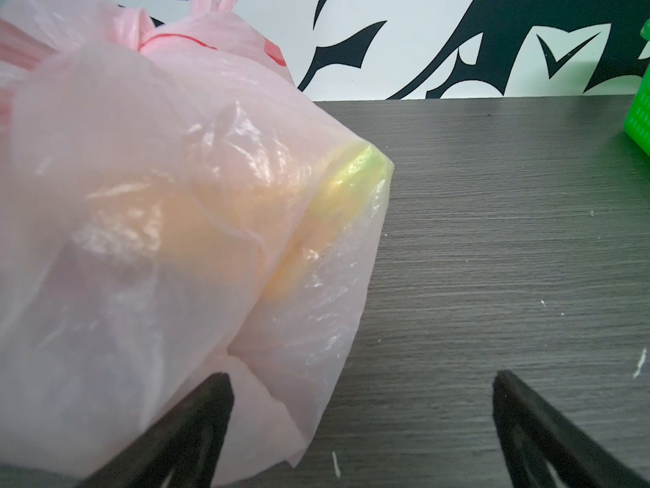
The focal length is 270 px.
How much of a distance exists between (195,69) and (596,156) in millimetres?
379

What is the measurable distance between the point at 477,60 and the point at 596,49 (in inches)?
6.50

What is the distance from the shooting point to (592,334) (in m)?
0.159

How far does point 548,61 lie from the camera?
345mm

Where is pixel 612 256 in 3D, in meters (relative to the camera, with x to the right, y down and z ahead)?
(0.226, 0.010, 0.189)

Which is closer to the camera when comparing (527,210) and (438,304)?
(438,304)

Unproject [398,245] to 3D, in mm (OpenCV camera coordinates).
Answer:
(62, 1, 220)

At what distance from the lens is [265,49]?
18.0 cm

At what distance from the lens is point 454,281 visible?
194 mm

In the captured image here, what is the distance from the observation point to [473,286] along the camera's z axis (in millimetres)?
190

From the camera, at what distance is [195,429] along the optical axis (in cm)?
8.3

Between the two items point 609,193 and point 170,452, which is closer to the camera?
point 170,452

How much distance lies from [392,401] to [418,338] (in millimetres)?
39

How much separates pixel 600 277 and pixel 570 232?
4.2cm

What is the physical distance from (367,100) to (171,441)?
429 millimetres

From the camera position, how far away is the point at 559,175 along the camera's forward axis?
9.79 inches

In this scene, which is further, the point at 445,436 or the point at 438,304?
the point at 438,304

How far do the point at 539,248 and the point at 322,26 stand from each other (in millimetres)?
354

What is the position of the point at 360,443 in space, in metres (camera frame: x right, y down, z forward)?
(0.020, 0.098, 0.145)

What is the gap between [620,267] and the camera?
183mm

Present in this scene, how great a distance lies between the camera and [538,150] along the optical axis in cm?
27.5

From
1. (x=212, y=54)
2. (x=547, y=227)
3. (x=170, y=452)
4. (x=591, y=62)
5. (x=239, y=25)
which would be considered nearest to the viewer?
(x=170, y=452)

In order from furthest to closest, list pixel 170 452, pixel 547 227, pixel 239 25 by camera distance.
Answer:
1. pixel 547 227
2. pixel 239 25
3. pixel 170 452
